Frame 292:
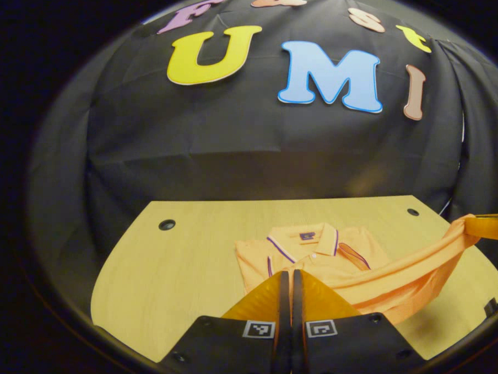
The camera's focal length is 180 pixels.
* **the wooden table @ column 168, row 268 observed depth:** 34 centimetres
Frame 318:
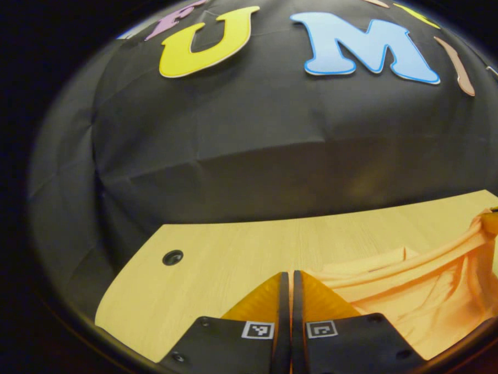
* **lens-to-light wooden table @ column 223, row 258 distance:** 30 centimetres
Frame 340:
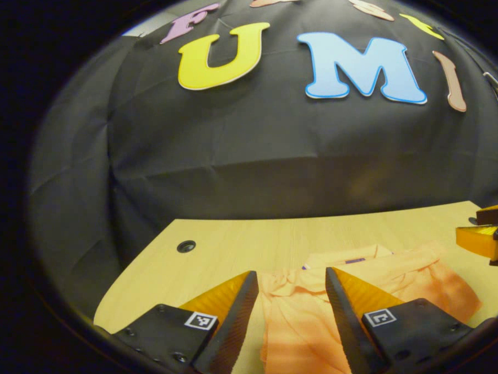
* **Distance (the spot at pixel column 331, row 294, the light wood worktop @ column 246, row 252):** 28 centimetres
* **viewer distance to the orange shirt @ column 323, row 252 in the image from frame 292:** 35 centimetres
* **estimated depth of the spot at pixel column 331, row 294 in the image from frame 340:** 10 centimetres
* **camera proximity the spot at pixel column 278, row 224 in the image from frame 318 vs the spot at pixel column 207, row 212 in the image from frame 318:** the spot at pixel column 278, row 224 in the image from frame 318
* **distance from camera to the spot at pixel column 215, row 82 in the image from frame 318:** 34 centimetres
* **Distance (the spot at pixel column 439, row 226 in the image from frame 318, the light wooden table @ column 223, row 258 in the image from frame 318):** 45 centimetres
